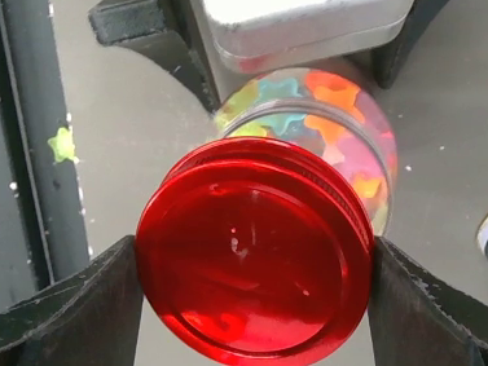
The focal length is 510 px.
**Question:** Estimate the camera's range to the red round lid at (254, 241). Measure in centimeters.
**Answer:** 13.2 centimeters, roughly.

